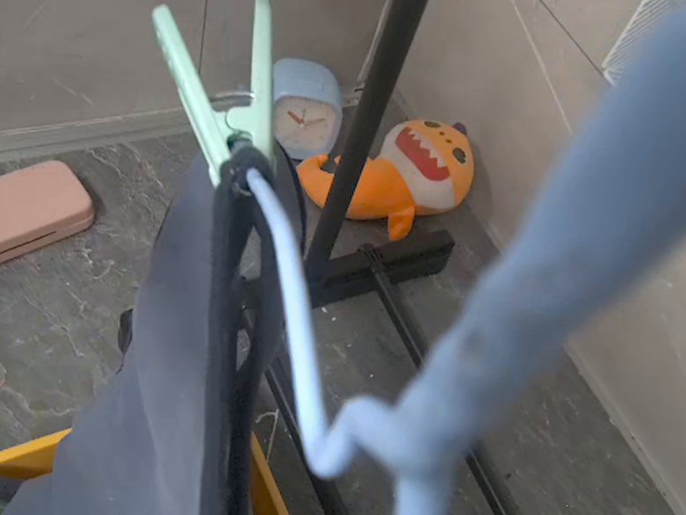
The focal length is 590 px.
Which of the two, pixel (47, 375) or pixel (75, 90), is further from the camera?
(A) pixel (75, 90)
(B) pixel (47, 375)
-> (A)
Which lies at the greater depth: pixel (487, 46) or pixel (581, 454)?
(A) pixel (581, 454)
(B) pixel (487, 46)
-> (B)
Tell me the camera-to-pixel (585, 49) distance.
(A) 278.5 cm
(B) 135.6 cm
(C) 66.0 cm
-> (C)
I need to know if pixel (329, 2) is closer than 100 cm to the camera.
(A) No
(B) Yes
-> (B)
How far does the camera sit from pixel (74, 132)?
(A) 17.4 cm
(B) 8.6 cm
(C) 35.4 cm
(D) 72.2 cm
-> (D)
